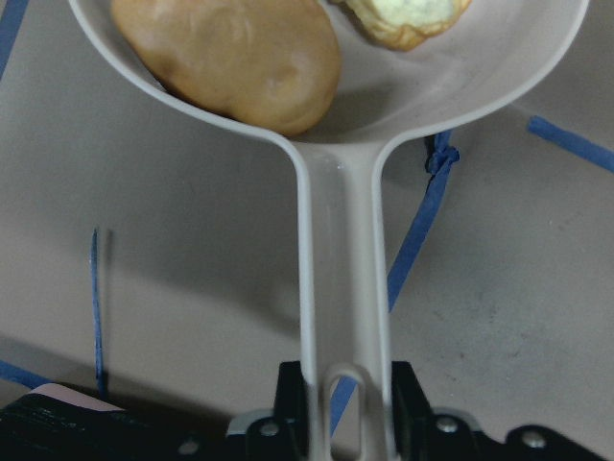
Is the surface at (85, 439) more remote from the camera than the surface at (65, 321)?
Answer: No
Estimate the distance from the camera to the surface at (488, 24).
Answer: Approximately 20.7 cm
Tell me the distance from the camera to the surface at (580, 183).
Answer: Approximately 24.5 cm
If I drew a straight line from the surface at (140, 243) to the surface at (580, 183), how long would it be?
Answer: Approximately 24.4 cm
I want to know how far the surface at (525, 255) is from the camera.
Answer: Approximately 24.9 cm
What is the distance between the surface at (488, 24) and the surface at (65, 321), measured point to point?
Answer: Approximately 26.6 cm
How far does the surface at (5, 183) sit from the surface at (85, 439)?
Answer: Approximately 13.9 cm
